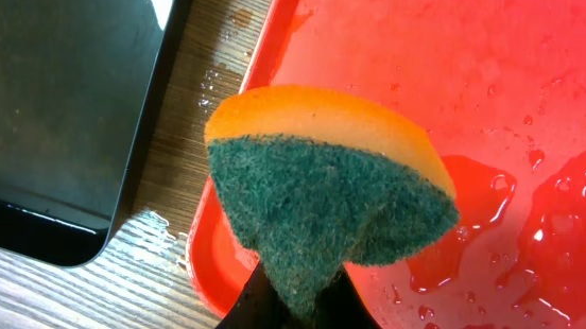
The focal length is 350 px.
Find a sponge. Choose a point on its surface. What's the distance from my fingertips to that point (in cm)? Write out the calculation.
Where the fingertips would meet: pixel (298, 261), depth ≈ 9.5 cm
Sponge: pixel (333, 182), depth ≈ 6.4 cm
Forward = object depth - fingertip depth = 6.4 - 9.5 = -3.1 cm
Right of the fingertips ≈ 0.7 cm
Down from the fingertips ≈ -2.6 cm
Straight-line distance = √(forward² + right² + down²) = √((-3.1)² + 0.7² + (-2.6)²) = 4.1 cm
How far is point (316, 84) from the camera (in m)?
0.221
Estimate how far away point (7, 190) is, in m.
0.225
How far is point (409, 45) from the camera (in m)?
0.218
